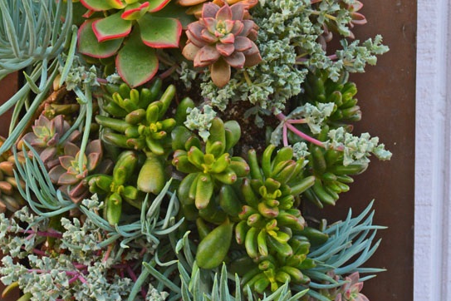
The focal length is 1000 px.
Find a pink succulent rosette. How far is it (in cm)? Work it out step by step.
Location: (222, 41)
Endpoints: (215, 85), (228, 4)
Apparent span = √((228 − 215)² + (85 − 4)²) = 82 px
Physical span ≈ 5.9 cm
Distance from the camera = focal length × physical span / apparent span = 1000 × 5.9 / 82 = 72.0 cm
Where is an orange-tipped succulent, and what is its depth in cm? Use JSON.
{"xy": [126, 6], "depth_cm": 74.9}
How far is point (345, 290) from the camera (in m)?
0.79
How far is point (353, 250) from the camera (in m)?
0.80
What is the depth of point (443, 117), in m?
0.96
